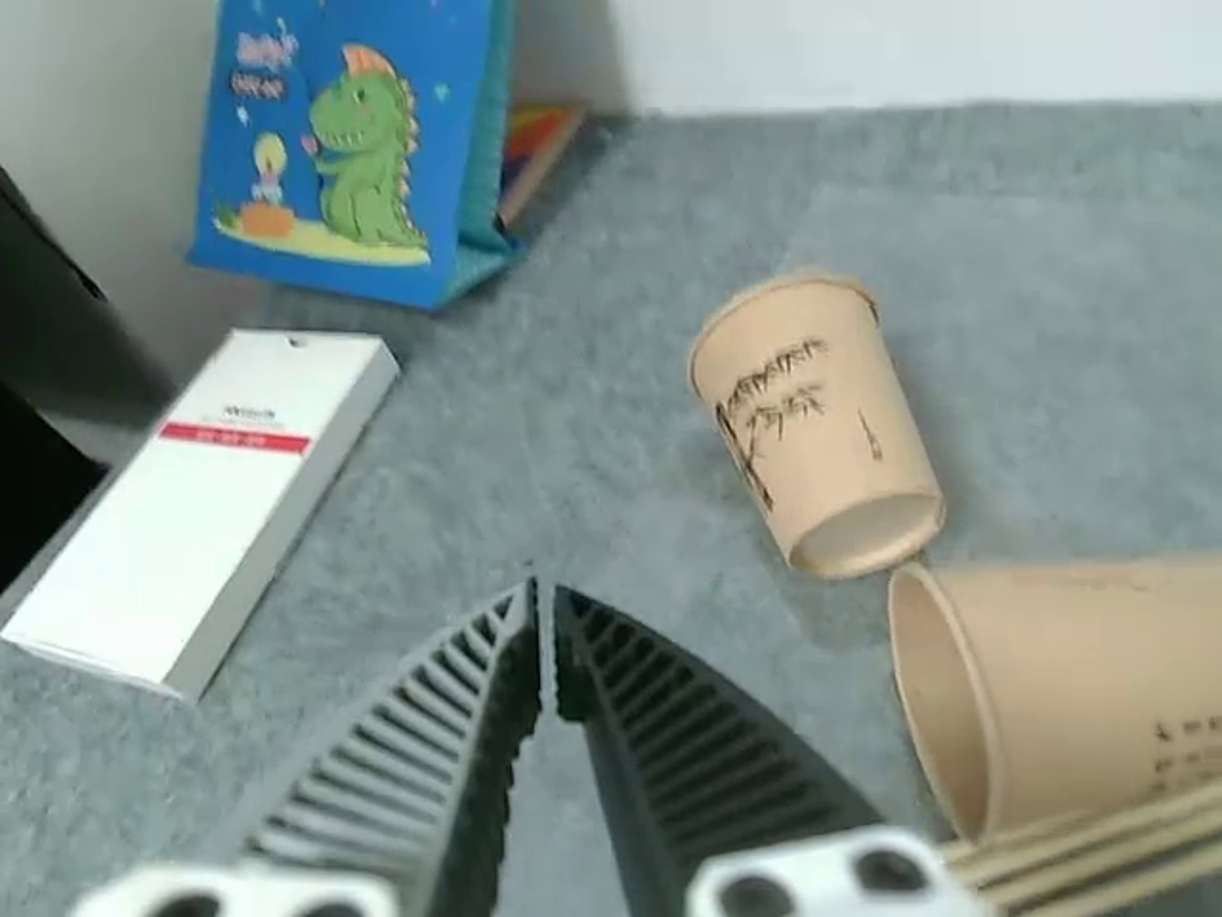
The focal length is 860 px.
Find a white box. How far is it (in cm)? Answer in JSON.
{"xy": [191, 497], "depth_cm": 38.5}
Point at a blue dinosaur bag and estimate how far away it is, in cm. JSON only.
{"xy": [363, 134], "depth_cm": 44.6}
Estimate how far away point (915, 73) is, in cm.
45.2
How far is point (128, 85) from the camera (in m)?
0.742
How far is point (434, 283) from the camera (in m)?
0.427
